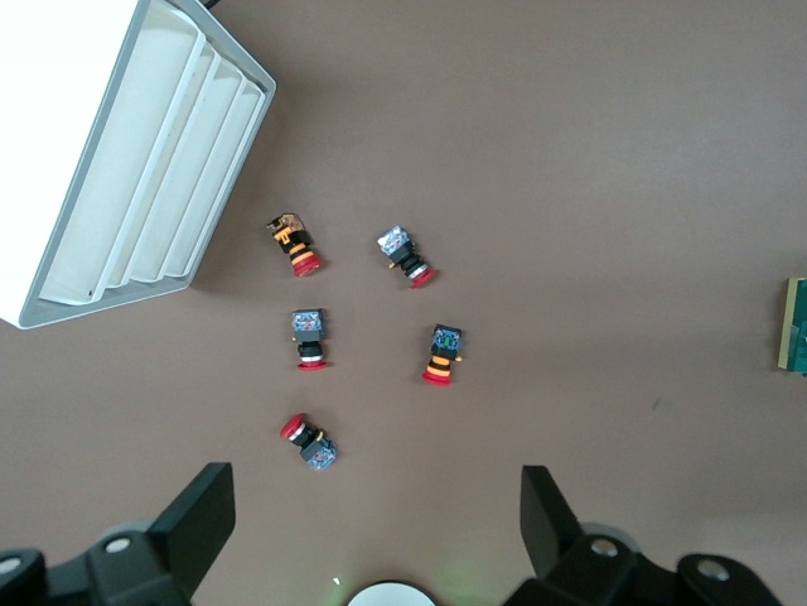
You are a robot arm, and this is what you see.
gripper to the white rack at pixel column 183, row 104 move?? left right up down fwd back
Answer in cm.
Answer: 19.5 centimeters to the left / 22.3 centimeters up / 29.9 centimeters forward.
